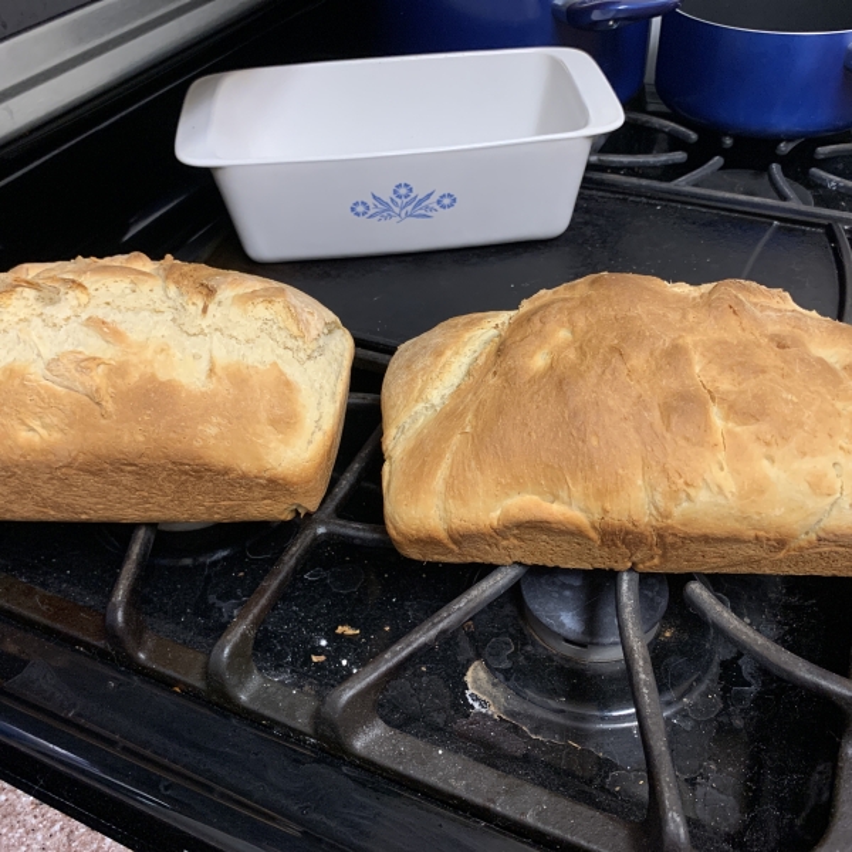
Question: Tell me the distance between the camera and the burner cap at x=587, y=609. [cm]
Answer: 50.5

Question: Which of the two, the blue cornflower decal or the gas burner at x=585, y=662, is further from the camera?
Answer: blue cornflower decal

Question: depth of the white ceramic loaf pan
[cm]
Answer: 62.1

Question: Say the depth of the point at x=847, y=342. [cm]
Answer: 49.2

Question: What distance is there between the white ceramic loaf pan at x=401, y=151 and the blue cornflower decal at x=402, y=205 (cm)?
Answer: 3.9

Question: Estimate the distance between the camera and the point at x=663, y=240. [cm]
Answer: 68.4

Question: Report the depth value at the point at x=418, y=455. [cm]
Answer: 49.8

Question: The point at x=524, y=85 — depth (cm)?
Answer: 70.3

